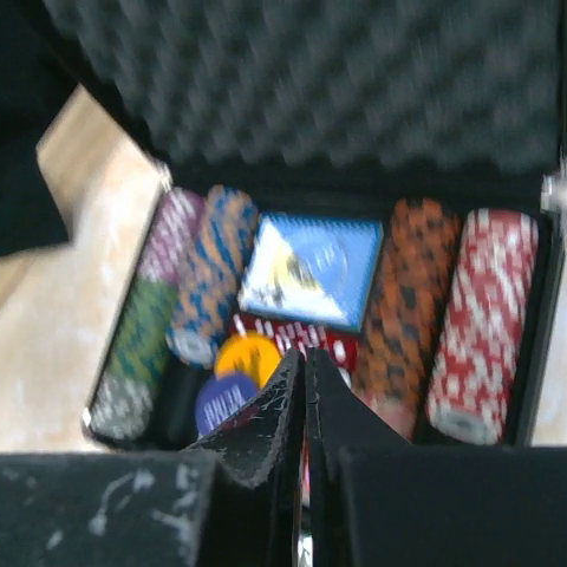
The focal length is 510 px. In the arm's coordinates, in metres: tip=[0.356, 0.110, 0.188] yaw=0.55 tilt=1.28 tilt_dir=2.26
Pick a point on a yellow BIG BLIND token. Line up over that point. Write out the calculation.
Yellow BIG BLIND token: at (247, 354)
Spot straight below the gripper: (431, 415)
Error right in the image ~ -0.116 m
Error up in the image ~ 0.045 m
Image right, in the arm's axes = (cos(yaw), sin(yaw)) = (cos(0.55), sin(0.55)) = (0.853, 0.523)
Image up, in the arm's axes = (-sin(yaw), cos(yaw)) = (-0.523, 0.853)
Move = error right * image right + error up * image up = -0.116 * (0.853, 0.523) + 0.045 * (-0.523, 0.853) = (-0.122, -0.022) m
New position = tip + move = (0.356, 0.110) + (-0.122, -0.022) = (0.234, 0.088) m
Distance to move = sqrt((-0.122)**2 + (-0.022)**2) = 0.124 m
Lined up before the move (within 0.02 m)? 0.124 >= 0.02, so no
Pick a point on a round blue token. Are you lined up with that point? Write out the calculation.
Round blue token: at (227, 392)
Spot straight below the gripper: (431, 415)
Error right in the image ~ -0.127 m
Error up in the image ~ 0.021 m
Image right, in the arm's axes = (cos(yaw), sin(yaw)) = (cos(0.55), sin(0.55)) = (0.853, 0.523)
Image up, in the arm's axes = (-sin(yaw), cos(yaw)) = (-0.523, 0.853)
Move = error right * image right + error up * image up = -0.127 * (0.853, 0.523) + 0.021 * (-0.523, 0.853) = (-0.119, -0.049) m
New position = tip + move = (0.356, 0.110) + (-0.119, -0.049) = (0.237, 0.061) m
Distance to move = sqrt((-0.119)**2 + (-0.049)**2) = 0.129 m
Lined up (within 0.02 m)? 0.129 >= 0.02, so no
